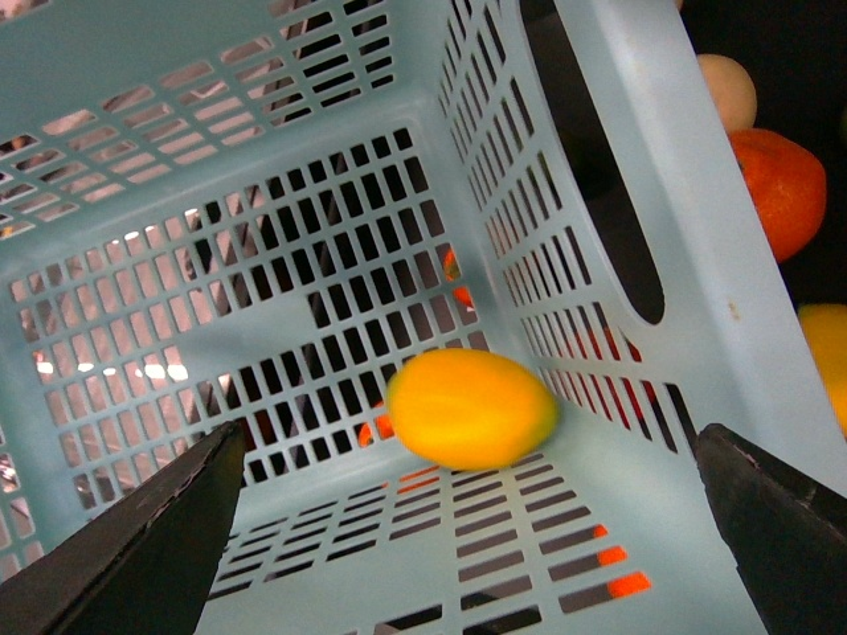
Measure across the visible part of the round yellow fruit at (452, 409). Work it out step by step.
Actual span ≈ 8.9 cm
Endpoints: (388, 409), (557, 409)
Apparent span = 557 − 388 = 169 px
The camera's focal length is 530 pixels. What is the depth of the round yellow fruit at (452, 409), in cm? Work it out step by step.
Distance from the camera = focal length × actual span ÷ apparent span = 530 × 8.9 ÷ 169 = 27.9 cm
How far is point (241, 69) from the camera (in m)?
0.243
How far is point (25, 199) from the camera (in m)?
0.282
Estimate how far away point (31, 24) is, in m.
0.186
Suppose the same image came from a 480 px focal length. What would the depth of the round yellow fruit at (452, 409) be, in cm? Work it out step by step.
Distance from the camera = focal length × actual span ÷ apparent span = 480 × 8.9 ÷ 169 = 25.3 cm
